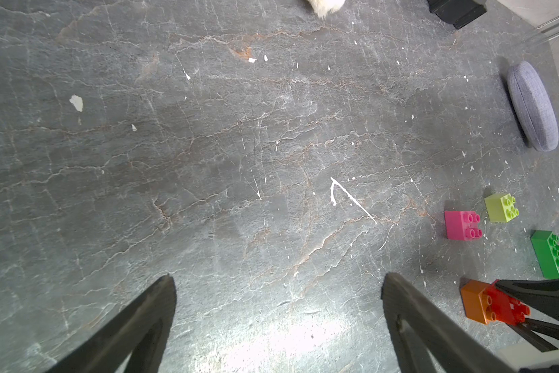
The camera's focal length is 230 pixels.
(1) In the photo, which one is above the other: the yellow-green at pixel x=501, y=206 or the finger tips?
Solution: The yellow-green at pixel x=501, y=206.
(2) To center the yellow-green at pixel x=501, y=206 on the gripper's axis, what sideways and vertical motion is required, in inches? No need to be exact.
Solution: Right by 12 inches; down by 4 inches.
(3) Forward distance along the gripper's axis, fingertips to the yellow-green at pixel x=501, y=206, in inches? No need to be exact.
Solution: 8 inches.
